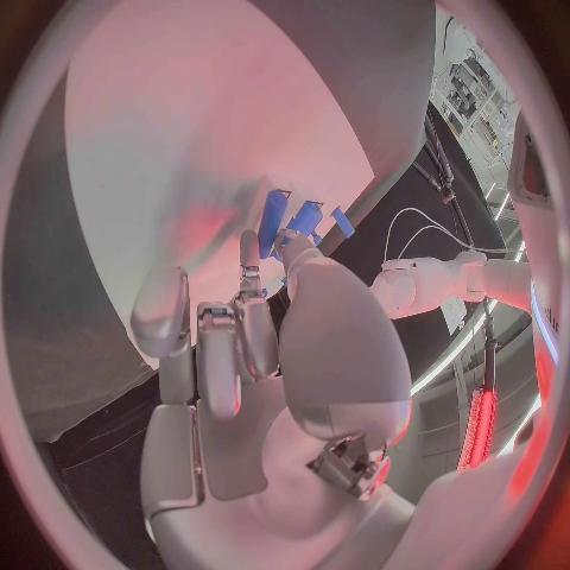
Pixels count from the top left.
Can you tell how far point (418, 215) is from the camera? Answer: Approx. 46cm
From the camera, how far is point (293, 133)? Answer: Approx. 9cm
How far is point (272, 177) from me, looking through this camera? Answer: Approx. 11cm
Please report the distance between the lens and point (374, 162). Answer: Approx. 19cm
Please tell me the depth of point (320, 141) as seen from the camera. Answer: Approx. 10cm
